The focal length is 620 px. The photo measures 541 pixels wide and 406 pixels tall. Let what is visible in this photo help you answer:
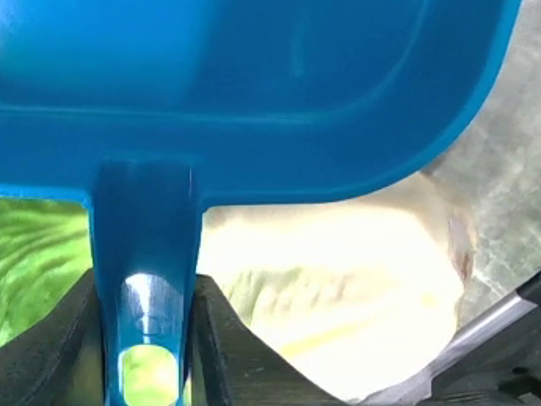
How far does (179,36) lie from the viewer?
120 millimetres

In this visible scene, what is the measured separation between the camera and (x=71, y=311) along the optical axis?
109 mm

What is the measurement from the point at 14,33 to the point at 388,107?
0.074 meters

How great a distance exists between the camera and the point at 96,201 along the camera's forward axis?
0.358 feet

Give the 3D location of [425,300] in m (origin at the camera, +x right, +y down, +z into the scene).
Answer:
(0.041, 0.026, 0.171)

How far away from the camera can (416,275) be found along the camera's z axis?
0.167m

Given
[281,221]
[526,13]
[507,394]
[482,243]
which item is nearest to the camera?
[281,221]

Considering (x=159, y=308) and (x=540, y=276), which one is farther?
(x=540, y=276)

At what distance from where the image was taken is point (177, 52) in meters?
0.121

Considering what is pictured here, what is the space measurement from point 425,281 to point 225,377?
0.316 feet

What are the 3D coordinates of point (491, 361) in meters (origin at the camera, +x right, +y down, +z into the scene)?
(0.098, 0.071, 0.291)

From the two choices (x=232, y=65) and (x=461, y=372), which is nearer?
(x=232, y=65)

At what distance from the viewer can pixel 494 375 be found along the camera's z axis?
29.6cm

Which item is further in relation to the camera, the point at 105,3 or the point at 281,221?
the point at 281,221

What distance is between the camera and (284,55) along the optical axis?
0.408 feet

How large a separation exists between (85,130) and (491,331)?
228 mm

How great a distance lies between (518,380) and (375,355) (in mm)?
147

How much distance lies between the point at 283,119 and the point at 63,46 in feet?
0.153

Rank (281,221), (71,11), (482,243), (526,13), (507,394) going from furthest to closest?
(507,394) → (482,243) → (526,13) → (281,221) → (71,11)

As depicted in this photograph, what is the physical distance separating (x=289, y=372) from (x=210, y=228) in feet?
0.264

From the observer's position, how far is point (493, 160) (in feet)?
0.733

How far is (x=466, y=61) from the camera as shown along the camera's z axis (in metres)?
0.112

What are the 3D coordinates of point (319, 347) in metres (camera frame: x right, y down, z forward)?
(0.013, 0.041, 0.175)
